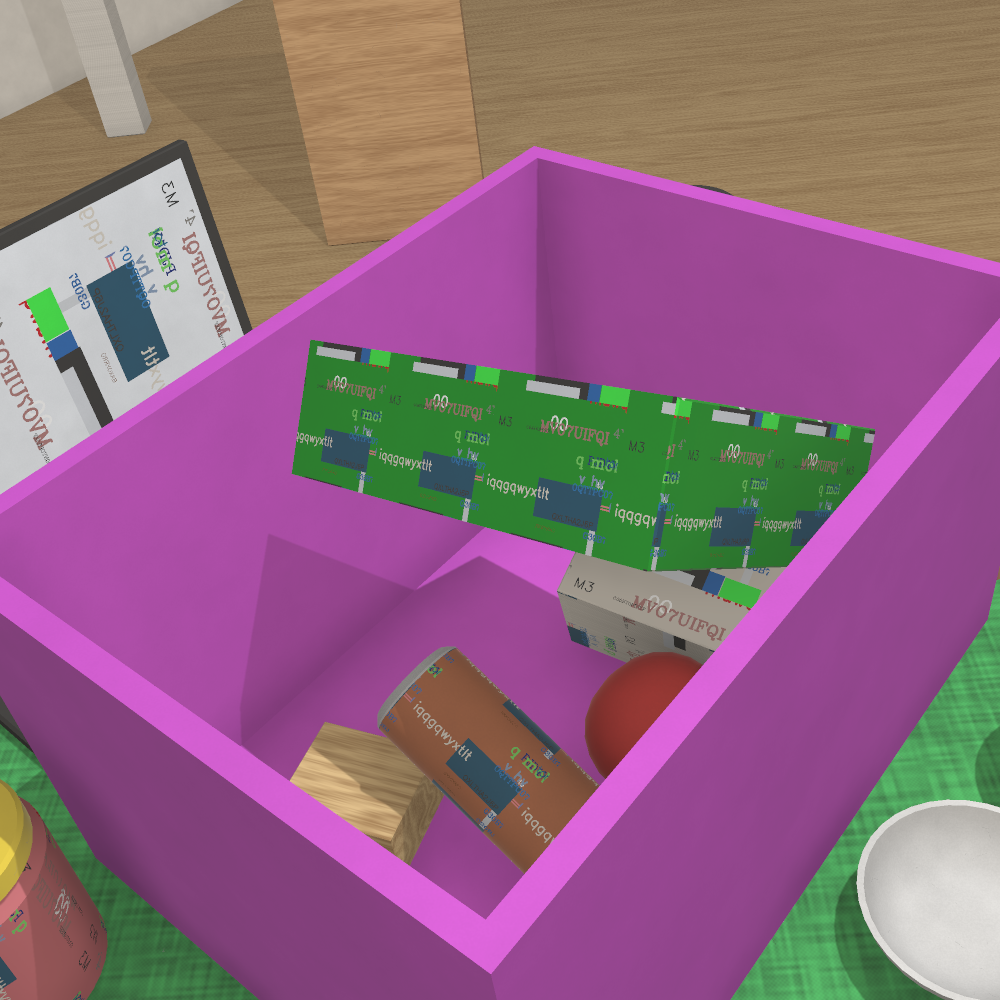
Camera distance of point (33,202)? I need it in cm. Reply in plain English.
The camera is 328.7 cm from point (33,202).
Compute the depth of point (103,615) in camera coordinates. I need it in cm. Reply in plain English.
55.5 cm from the camera.
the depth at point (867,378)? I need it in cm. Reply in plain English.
Depth: 62.3 cm.
